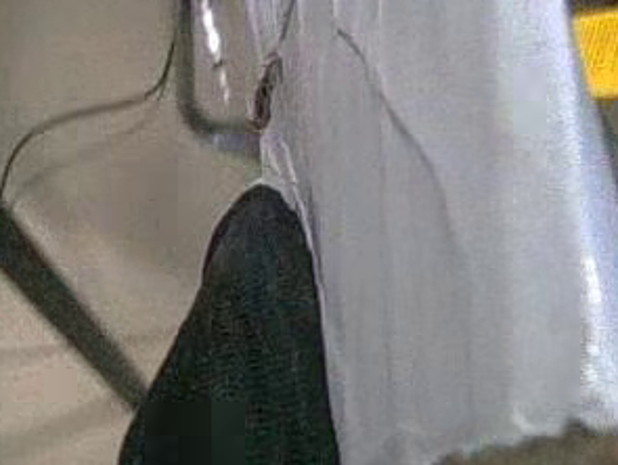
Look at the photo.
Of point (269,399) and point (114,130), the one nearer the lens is point (269,399).
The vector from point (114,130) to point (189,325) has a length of 36 in.
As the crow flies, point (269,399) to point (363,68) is 1 in.
